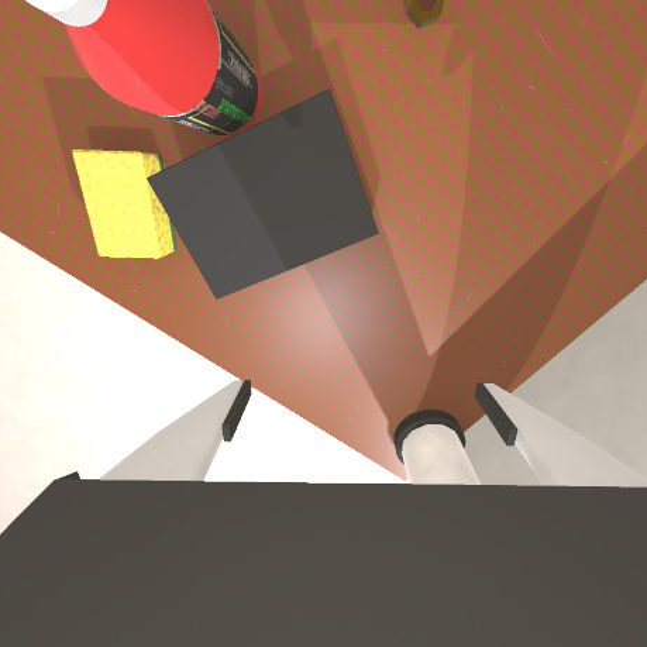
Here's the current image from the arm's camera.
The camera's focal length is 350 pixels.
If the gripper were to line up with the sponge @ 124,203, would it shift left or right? left
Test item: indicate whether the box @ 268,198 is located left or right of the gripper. left
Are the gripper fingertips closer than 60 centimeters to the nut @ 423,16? Yep.
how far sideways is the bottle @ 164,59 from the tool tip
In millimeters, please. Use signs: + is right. -92
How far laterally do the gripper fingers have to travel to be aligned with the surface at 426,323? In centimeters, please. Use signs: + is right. +9.0
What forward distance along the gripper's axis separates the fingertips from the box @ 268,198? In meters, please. 0.171
